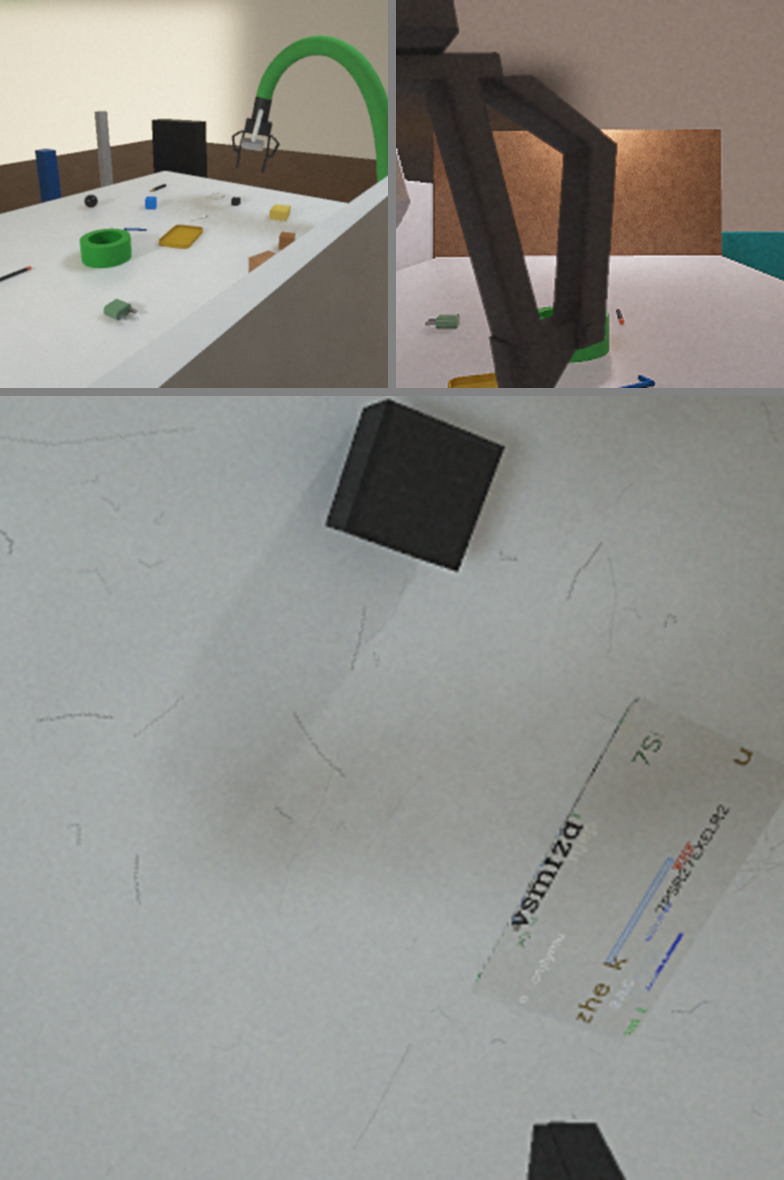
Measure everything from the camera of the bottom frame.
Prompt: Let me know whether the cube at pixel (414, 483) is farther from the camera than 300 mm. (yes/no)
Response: no

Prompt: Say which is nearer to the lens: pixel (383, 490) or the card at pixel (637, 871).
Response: Pixel (383, 490), by the look of it.

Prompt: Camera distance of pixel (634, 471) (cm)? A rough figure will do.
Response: Estimated at 19 cm.

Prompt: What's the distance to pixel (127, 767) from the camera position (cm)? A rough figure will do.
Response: 18 cm from the camera.

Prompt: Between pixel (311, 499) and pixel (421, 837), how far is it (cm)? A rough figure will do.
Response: Looks like 8 cm.

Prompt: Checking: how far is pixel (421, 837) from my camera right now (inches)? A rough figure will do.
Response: The depth is 8 in.

